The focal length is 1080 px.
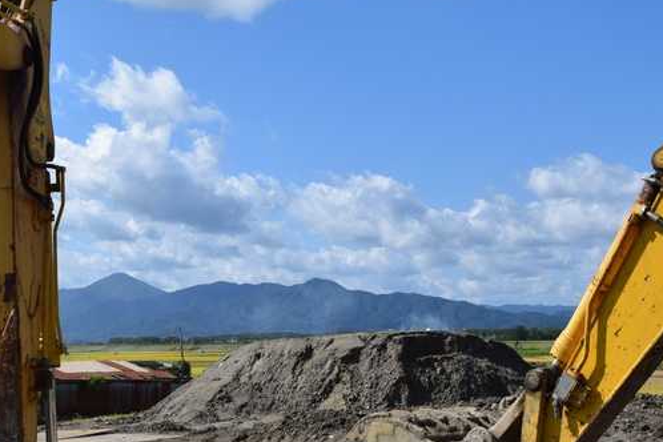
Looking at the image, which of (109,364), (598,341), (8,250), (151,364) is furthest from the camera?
(151,364)

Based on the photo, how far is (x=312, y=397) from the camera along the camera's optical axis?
75.3 feet

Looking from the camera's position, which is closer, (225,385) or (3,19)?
(3,19)

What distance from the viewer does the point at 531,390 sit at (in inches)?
291

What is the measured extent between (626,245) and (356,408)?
14.8 m

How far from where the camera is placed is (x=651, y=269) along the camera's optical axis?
6.97 metres

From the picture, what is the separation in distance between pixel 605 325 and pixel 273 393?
56.6ft

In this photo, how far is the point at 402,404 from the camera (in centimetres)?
2139

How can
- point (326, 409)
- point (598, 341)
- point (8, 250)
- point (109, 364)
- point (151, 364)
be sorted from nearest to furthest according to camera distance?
1. point (8, 250)
2. point (598, 341)
3. point (326, 409)
4. point (109, 364)
5. point (151, 364)

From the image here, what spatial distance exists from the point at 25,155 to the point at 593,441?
4.11m

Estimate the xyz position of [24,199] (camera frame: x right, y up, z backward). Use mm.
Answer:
(-1721, 124, -6000)

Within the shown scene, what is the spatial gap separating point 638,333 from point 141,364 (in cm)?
4096

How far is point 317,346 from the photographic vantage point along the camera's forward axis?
2471 centimetres

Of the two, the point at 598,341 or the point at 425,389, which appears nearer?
the point at 598,341

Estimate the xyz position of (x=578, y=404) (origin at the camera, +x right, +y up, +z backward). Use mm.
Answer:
(1623, -1209, -7161)

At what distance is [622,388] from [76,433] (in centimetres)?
1698

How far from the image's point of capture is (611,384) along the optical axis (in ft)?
23.0

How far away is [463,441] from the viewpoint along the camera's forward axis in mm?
7685

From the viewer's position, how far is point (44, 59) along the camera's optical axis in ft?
20.9

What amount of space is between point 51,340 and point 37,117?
4.19ft

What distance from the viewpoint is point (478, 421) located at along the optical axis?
8.30 metres

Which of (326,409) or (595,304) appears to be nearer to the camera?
(595,304)

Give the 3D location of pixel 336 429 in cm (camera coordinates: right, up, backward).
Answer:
(7, -297, -1526)
